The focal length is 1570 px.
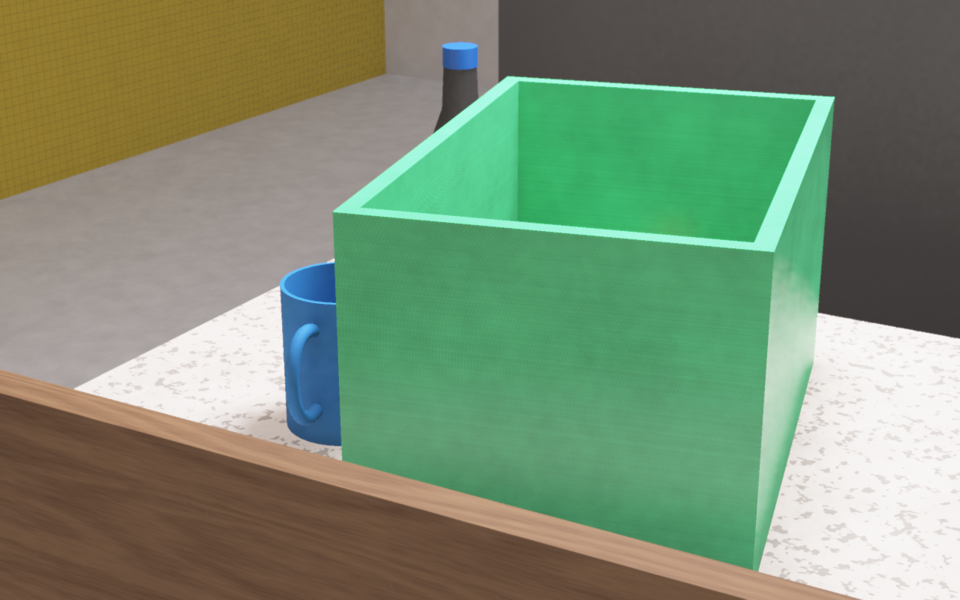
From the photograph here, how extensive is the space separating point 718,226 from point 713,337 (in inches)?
14.75

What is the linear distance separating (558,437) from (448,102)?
0.477 meters

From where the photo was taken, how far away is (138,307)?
3295 mm

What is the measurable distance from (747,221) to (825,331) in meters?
0.158

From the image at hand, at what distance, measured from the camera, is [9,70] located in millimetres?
3963

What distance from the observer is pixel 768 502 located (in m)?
0.990

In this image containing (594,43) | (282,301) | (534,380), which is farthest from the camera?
(594,43)

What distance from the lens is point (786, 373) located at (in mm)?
1024

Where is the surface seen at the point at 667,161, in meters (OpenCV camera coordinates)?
(0.149, -0.110, 1.245)

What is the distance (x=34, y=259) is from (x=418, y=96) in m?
1.791

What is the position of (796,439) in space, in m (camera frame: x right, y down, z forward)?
(0.231, 0.101, 1.145)

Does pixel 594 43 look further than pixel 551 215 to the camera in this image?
Yes

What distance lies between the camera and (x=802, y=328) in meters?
1.126

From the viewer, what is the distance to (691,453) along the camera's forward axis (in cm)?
91.8

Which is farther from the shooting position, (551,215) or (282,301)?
(551,215)

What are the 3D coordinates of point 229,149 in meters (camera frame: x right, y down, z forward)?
(-0.712, -0.428, 4.469)

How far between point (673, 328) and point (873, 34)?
2.494ft

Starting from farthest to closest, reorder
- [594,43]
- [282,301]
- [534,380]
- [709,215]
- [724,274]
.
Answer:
[594,43]
[709,215]
[282,301]
[534,380]
[724,274]

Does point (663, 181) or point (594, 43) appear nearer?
point (663, 181)

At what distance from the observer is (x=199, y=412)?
3.912ft

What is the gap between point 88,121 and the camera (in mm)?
4230

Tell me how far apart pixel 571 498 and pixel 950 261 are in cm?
76.9

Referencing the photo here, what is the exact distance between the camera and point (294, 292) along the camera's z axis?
116.3 cm
